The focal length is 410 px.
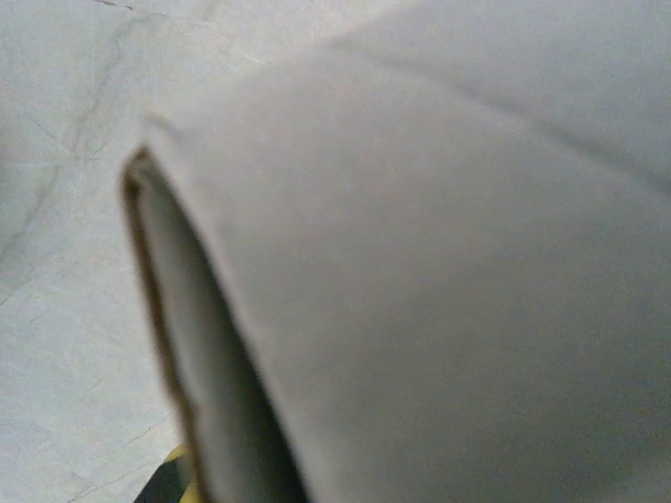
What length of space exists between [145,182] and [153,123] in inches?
1.09

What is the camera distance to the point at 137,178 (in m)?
0.190

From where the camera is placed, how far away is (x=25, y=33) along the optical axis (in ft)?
0.566

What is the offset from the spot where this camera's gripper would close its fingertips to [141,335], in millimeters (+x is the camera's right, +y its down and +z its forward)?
(-93, 5, 106)

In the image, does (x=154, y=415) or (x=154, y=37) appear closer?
(x=154, y=37)

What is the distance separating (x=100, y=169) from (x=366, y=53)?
0.136 m

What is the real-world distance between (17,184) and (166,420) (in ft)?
0.428

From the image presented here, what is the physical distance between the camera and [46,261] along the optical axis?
0.610 ft

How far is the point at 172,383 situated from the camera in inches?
8.10

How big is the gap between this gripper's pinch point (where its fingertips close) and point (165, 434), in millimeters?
154

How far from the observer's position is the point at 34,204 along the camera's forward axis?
0.182 meters

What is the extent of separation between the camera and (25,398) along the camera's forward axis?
0.192 m

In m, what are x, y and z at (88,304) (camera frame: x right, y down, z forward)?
(-0.113, 0.024, 0.192)

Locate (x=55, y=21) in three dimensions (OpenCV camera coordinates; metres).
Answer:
(-0.117, -0.099, 0.174)

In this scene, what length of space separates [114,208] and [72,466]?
0.426 feet

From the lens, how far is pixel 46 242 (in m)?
0.185

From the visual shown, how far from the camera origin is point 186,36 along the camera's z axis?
186 millimetres

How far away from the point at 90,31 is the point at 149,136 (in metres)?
0.049

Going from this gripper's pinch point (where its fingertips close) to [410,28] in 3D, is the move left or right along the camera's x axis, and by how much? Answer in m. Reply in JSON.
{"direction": "right", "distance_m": 0.039}

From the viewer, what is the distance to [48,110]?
178mm

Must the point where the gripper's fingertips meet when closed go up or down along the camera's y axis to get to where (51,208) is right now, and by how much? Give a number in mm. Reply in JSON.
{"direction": "up", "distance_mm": 55}

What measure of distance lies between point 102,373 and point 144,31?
16.0cm

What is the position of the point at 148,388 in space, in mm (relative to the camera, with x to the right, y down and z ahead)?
(-90, 67, 203)

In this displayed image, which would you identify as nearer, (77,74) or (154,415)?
(77,74)
